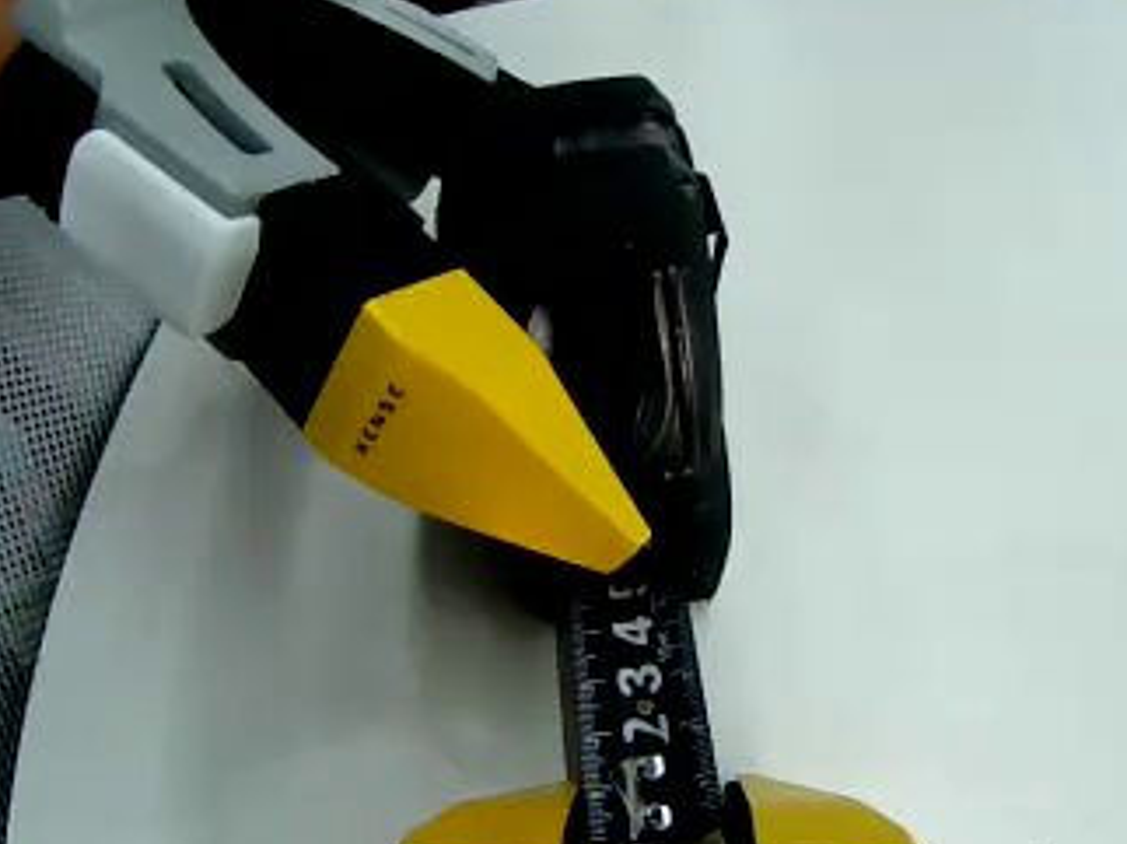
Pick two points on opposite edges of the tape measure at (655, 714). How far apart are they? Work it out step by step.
True size ≈ 2.4 cm
Edges: (567, 731), (705, 706)
Size in the image = sqrt((705 - 567)^2 + (731 - 706)^2) = 140 px
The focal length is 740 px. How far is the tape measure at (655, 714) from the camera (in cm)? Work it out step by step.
Distance from the camera = focal length * true size / size in the image = 740 * 2.4 / 140 = 12.7 cm
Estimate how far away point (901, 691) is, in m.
0.13
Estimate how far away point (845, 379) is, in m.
0.18
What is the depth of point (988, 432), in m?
0.17
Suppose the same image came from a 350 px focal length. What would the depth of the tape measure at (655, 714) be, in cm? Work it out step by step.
Distance from the camera = focal length * true size / size in the image = 350 * 2.4 / 140 = 6.0 cm
